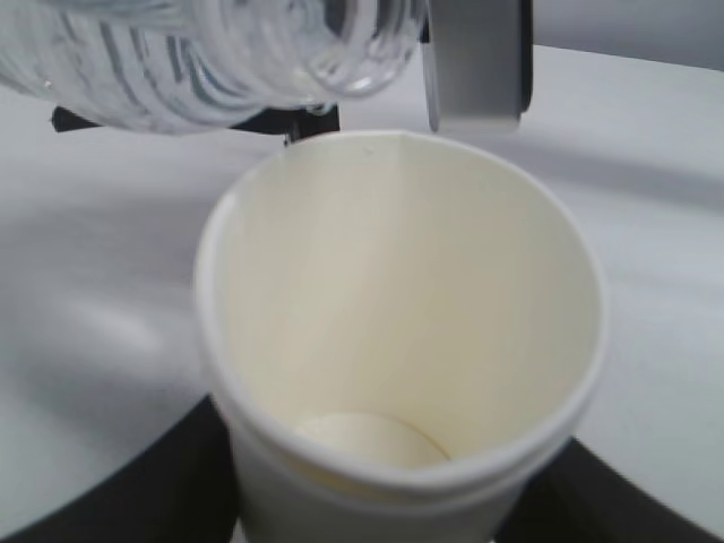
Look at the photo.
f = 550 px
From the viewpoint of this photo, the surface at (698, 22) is 542mm away.
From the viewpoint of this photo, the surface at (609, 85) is 469mm away.
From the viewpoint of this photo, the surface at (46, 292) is 232mm away.
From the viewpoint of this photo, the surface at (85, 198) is 290mm away.
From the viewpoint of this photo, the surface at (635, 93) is 457mm away.
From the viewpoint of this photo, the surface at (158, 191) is 298mm away.
